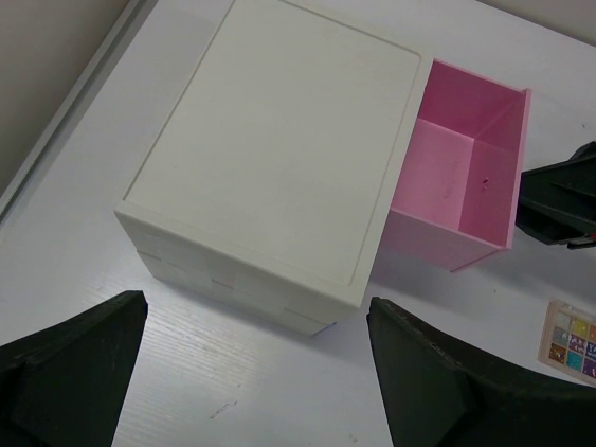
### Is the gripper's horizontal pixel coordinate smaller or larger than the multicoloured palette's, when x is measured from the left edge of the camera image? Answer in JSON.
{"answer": "smaller"}

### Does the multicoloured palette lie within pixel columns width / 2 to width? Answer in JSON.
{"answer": "yes"}

